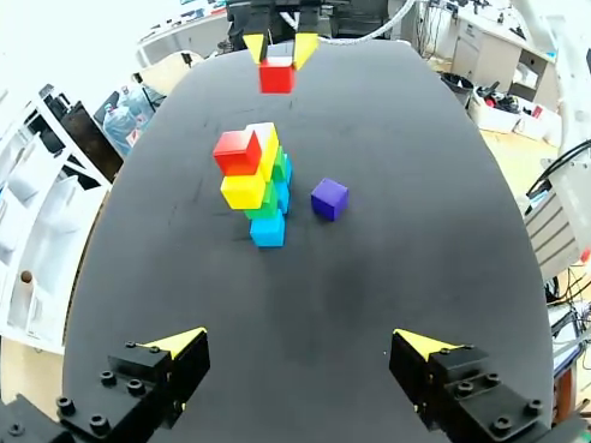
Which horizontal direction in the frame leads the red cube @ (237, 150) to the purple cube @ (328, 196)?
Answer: Right.
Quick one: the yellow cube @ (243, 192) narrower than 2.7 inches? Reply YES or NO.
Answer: YES.
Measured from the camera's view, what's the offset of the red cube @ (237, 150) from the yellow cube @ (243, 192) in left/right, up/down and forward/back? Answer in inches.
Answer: Left by 0.1 inches, up by 1.2 inches, back by 0.8 inches.
